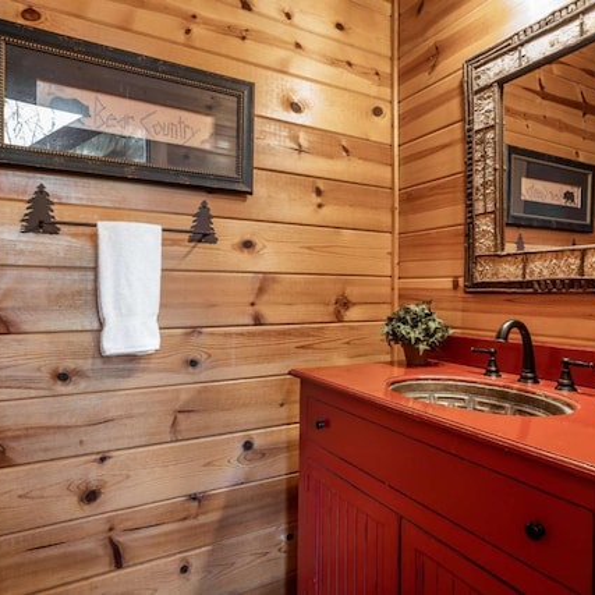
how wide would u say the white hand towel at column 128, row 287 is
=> 0.5 ft
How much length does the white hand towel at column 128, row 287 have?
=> 1.0 ft
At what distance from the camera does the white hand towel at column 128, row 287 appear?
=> 4.1 ft
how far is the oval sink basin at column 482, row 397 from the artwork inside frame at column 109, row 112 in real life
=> 3.8 ft
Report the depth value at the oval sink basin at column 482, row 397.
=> 4.1 ft
